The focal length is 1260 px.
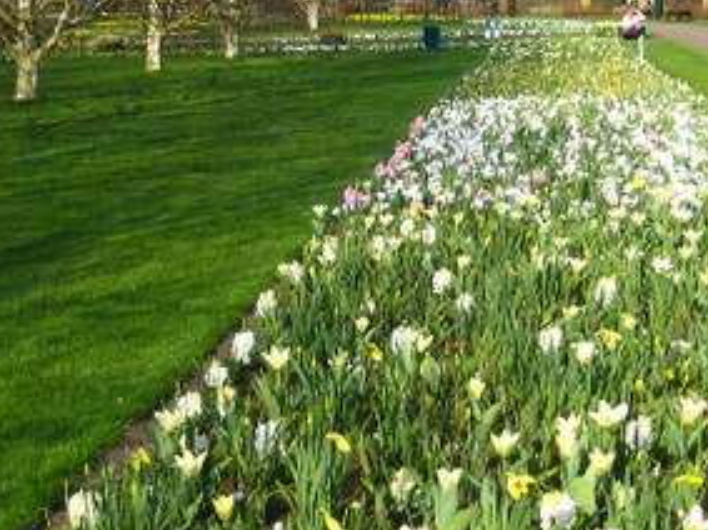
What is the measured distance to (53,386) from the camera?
5.52 meters

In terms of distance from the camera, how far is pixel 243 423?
4085 millimetres

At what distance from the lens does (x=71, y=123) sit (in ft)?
51.6

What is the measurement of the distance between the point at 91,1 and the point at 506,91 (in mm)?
8846

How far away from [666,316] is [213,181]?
21.3ft

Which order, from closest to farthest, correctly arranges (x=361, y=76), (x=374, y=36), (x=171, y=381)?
1. (x=171, y=381)
2. (x=361, y=76)
3. (x=374, y=36)

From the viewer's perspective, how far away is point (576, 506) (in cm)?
347

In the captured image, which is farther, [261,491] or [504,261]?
[504,261]

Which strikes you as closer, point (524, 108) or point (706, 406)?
point (706, 406)

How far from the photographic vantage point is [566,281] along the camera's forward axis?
5.78m

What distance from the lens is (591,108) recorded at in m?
11.5

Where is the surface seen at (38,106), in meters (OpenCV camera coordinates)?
(-4.34, -2.21, 17.90)

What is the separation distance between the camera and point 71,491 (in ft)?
14.4

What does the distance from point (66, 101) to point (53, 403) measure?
14.0 metres

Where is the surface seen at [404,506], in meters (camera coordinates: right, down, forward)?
(0.15, 0.70, 3.67)

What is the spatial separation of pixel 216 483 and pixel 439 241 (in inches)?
117

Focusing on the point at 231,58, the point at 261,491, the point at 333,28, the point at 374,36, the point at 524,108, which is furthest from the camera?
the point at 333,28

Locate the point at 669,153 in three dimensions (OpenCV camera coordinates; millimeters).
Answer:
(2037, -720, 7974)

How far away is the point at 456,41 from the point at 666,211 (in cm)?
3104

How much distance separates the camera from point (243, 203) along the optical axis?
9.92 meters

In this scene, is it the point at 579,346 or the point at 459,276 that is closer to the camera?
the point at 579,346

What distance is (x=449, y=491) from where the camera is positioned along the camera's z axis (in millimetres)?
3465

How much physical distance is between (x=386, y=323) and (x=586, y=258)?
3.78 ft
